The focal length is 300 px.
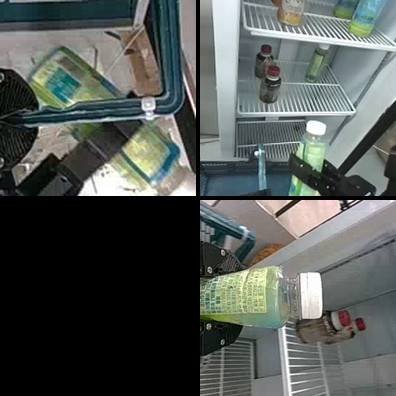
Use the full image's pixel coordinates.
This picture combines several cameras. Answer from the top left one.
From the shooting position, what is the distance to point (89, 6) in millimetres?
408

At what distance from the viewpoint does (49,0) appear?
407 mm

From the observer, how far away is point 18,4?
0.410 meters

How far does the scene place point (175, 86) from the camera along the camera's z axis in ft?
0.670
